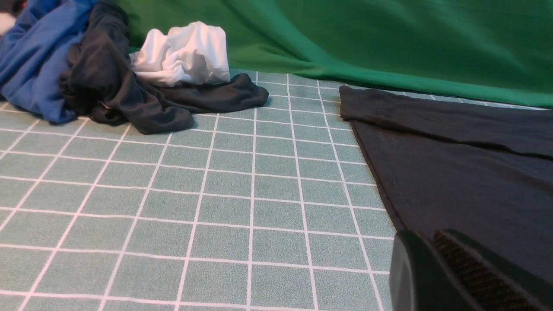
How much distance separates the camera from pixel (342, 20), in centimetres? 58.9
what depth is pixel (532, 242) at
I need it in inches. 14.1
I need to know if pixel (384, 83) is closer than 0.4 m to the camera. nope
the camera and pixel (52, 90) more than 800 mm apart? nope
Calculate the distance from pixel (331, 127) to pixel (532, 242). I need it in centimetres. 25.1
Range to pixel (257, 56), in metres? 0.615
